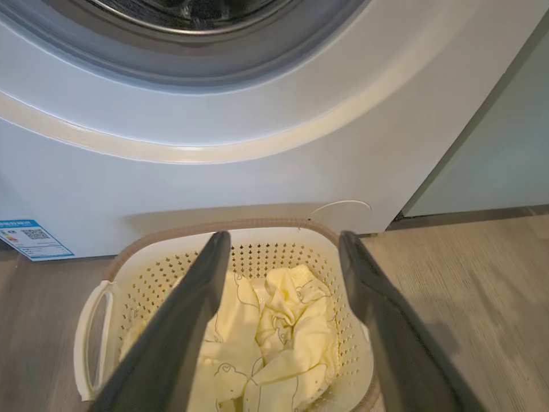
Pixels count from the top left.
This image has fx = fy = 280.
Estimate the camera's range to the spot at pixel (127, 64). (in cm) No need to be exact. 23 cm
What depth would a depth sensor at the camera report for the spot at pixel (533, 123), in cm? No need to be exact. 31 cm
How far is the spot at pixel (533, 123) located from the spot at pixel (127, 64), in cm? No need to be exact. 44 cm
